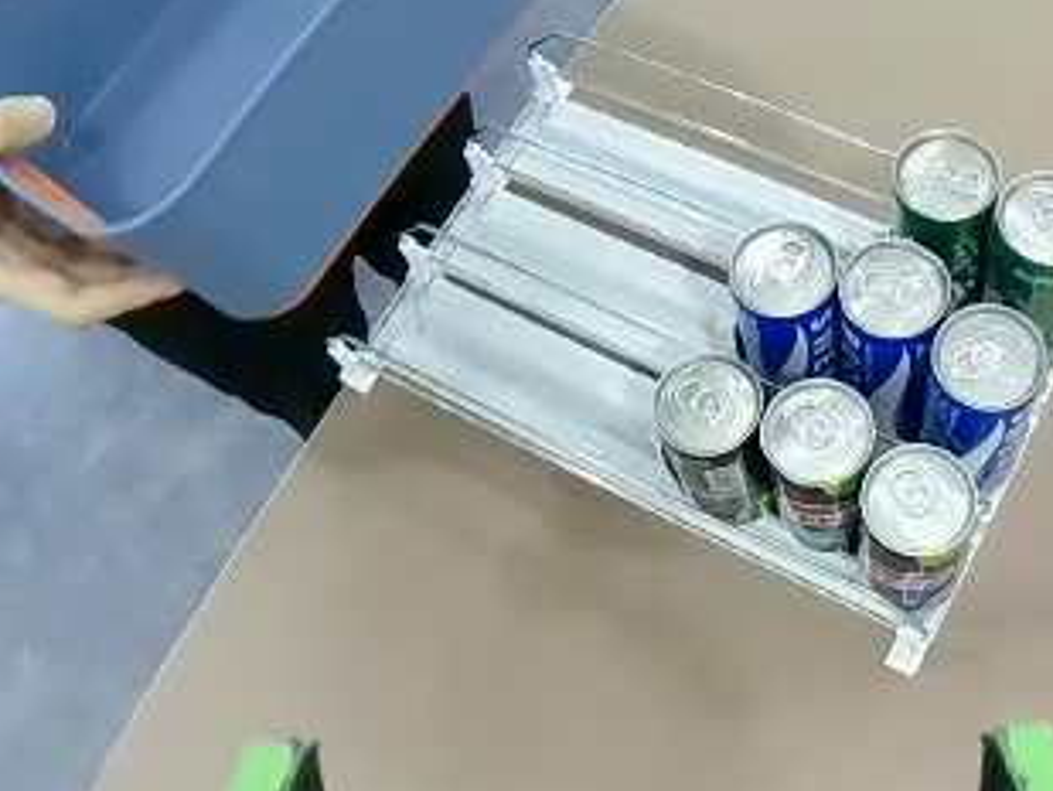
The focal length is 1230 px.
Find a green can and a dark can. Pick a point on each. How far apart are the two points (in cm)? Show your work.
Green can: pixel (1047, 226), depth ~ 55.0 cm
Dark can: pixel (897, 288), depth ~ 55.0 cm
Offset in the image plane ~ 7.8 cm
Depth offset = 55.0 - 55.0 = 0.0 cm
Straight-line distance = sqrt(offset in the image plane**2 + depth offset**2) = sqrt(7.8**2 + 0.0**2) = 7.8 cm
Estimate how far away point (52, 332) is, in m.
1.858
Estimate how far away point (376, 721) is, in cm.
64.8
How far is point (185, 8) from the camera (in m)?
0.580
